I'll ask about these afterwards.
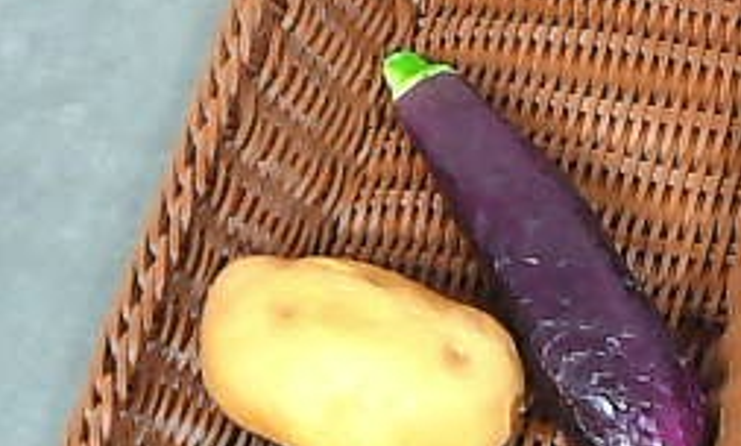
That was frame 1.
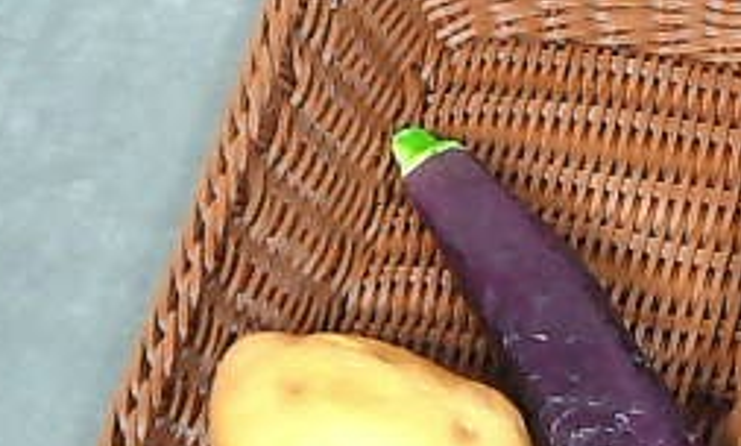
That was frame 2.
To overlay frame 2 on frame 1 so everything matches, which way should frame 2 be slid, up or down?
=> up
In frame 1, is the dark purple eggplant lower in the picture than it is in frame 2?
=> no
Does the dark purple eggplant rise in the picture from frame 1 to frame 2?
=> no
